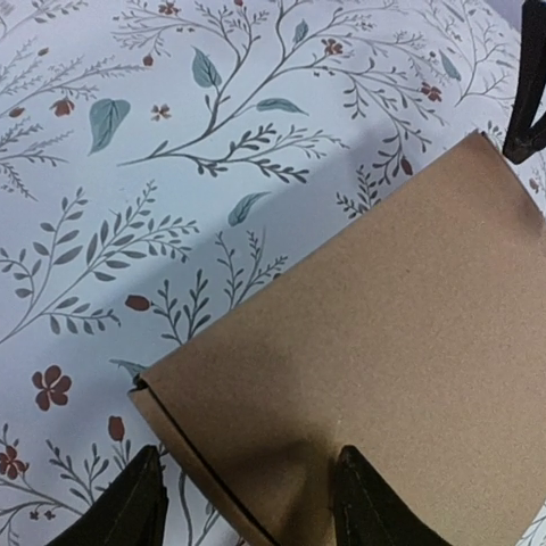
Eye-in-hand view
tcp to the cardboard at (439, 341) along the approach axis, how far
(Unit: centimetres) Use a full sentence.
Along the tool axis, the cardboard sits beyond the tool tip by 2.9 centimeters.
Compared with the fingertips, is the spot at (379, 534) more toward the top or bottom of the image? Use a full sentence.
The spot at (379, 534) is nearer the bottom of the image than the fingertips.
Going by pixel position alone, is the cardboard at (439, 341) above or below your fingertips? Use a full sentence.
In the picture, the cardboard at (439, 341) is above the fingertips.
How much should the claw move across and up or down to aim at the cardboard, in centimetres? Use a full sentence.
The in-plane displacement between the gripper axis and the cardboard amounts to 6.0 centimeters right and 1.8 centimeters up.
